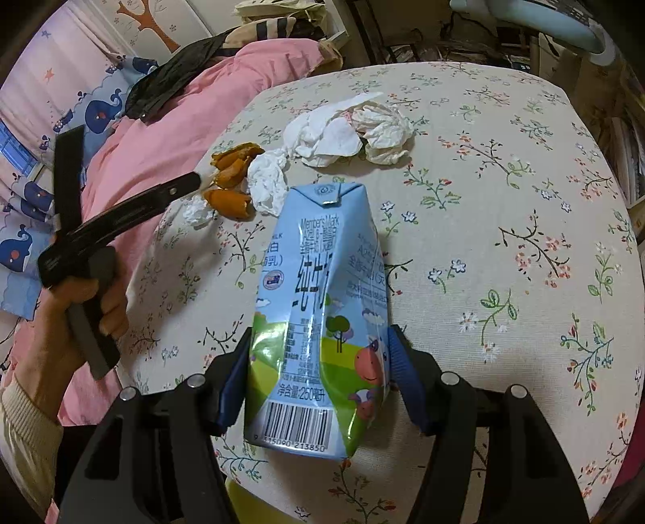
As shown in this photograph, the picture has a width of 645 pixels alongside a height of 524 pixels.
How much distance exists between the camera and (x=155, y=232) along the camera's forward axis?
0.271 metres

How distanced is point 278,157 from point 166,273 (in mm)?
165

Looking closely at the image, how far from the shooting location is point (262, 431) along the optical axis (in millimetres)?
73

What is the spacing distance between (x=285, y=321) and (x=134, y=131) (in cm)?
74.3

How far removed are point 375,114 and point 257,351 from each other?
189 millimetres

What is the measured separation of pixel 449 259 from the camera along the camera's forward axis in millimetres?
129

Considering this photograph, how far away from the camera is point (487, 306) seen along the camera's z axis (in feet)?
0.355

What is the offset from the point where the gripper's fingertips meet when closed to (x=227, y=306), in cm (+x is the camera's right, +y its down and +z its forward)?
(-7.2, -1.0, 4.3)

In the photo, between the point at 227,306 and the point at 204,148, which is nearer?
the point at 227,306

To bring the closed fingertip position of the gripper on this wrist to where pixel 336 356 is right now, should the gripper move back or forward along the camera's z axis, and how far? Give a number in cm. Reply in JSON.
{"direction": "back", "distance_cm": 4.6}

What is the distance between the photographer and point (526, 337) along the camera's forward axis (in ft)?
0.300

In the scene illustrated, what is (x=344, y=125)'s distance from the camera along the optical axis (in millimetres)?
175

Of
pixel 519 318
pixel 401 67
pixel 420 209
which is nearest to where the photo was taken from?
pixel 519 318

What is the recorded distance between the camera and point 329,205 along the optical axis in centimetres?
11.9

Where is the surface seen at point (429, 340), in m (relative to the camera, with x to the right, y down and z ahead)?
(0.054, 0.035, 0.114)

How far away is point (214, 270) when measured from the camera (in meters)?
0.195

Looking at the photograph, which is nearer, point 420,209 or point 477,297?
point 477,297

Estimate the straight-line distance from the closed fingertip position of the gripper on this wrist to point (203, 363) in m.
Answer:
0.097

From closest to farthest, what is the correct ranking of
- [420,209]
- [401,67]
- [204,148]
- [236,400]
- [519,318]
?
[236,400] → [519,318] → [420,209] → [401,67] → [204,148]

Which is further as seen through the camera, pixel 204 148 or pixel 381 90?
pixel 204 148

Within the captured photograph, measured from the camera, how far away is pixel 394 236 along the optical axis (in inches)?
5.87

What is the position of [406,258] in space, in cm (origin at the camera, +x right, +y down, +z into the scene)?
(4.9, -0.7, 13.9)

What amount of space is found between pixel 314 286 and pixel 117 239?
0.319 m

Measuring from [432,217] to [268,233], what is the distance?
0.122 meters

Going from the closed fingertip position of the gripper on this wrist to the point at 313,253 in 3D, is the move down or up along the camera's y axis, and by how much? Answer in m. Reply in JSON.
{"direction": "up", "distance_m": 0.044}

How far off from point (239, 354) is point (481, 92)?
0.332m

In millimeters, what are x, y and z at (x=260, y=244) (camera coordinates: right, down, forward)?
(-49, -20, 188)
